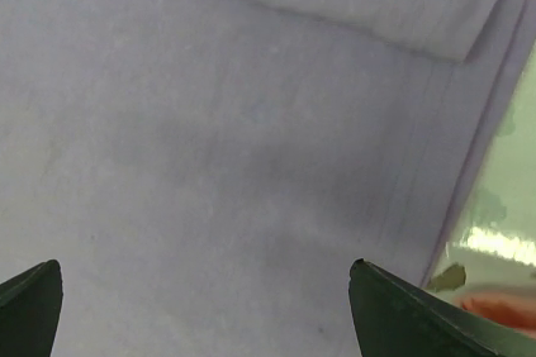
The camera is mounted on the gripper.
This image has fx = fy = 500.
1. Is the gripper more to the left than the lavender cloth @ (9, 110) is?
No
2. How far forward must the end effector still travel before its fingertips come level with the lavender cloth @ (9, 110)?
Approx. 11.0 cm
